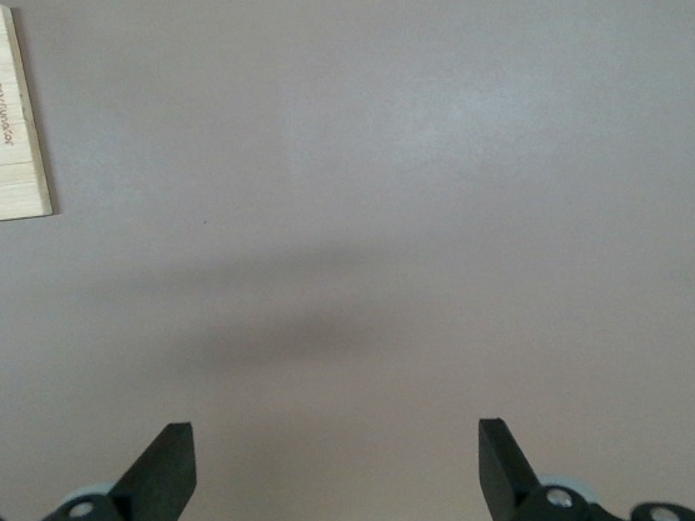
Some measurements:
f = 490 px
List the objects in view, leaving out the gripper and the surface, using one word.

Wood

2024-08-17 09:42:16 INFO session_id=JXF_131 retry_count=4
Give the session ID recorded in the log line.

JXF_131

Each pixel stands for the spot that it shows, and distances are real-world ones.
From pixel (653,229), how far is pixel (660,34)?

0.221 meters.

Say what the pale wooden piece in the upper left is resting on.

The pale wooden piece is resting on a plain grey surface.

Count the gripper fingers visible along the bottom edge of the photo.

There are two gripper fingers visible.

